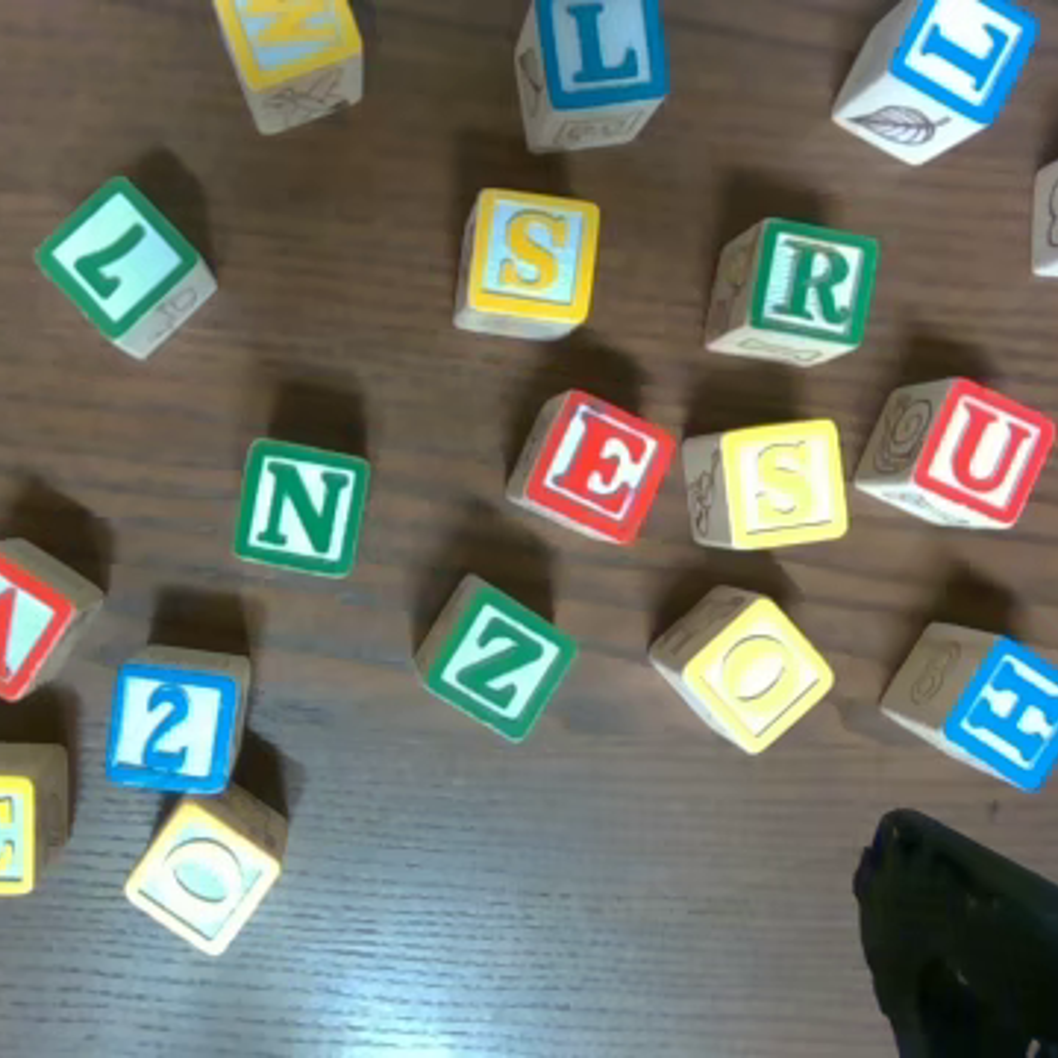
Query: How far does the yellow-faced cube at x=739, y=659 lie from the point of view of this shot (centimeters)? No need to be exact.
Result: Approx. 24 cm.
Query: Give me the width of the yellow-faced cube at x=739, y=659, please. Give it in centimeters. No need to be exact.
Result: Approx. 3 cm.
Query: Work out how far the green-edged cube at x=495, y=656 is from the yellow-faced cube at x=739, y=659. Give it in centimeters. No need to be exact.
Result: Approx. 6 cm.
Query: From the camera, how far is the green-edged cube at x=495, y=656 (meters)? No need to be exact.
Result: Approx. 0.24 m.
